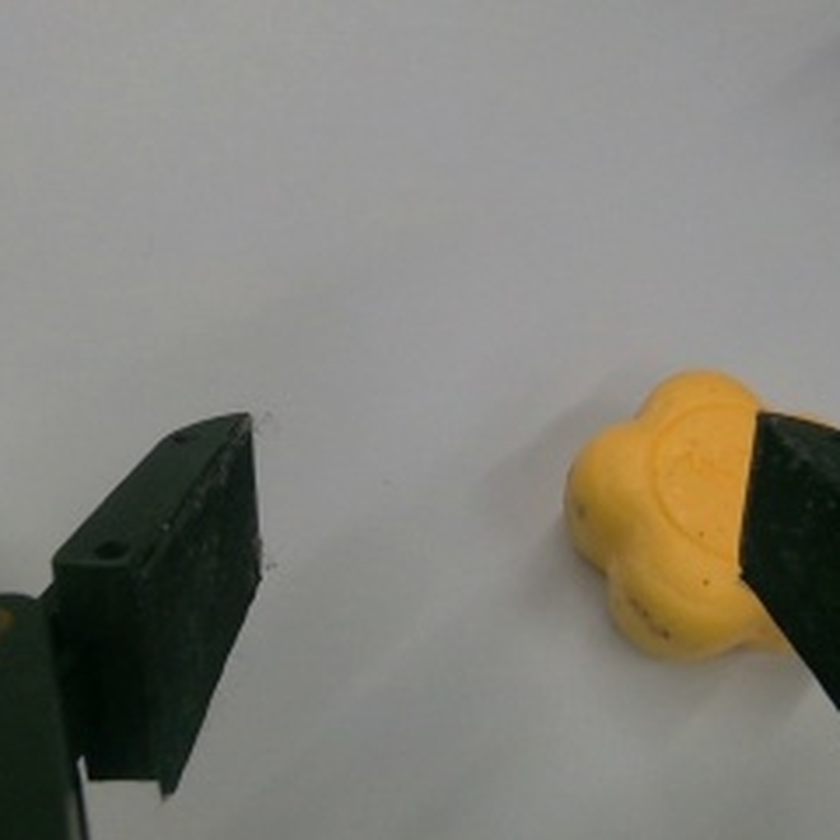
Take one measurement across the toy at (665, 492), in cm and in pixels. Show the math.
Physical span: about 5.9 cm
Endpoints: (654, 390), (685, 657)
Span in the image = sqrt((685 - 654)^2 + (657 - 390)^2) = 269 px
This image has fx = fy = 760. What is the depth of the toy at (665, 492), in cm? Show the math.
Distance from the camera = focal length * physical span / span in the image = 760 * 5.9 / 269 = 16.7 cm
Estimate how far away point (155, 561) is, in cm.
7.0
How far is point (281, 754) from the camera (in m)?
0.161
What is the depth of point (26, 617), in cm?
6.7
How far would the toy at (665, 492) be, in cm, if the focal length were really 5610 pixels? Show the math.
Distance from the camera = focal length * physical span / span in the image = 5610 * 5.9 / 269 = 123.0 cm
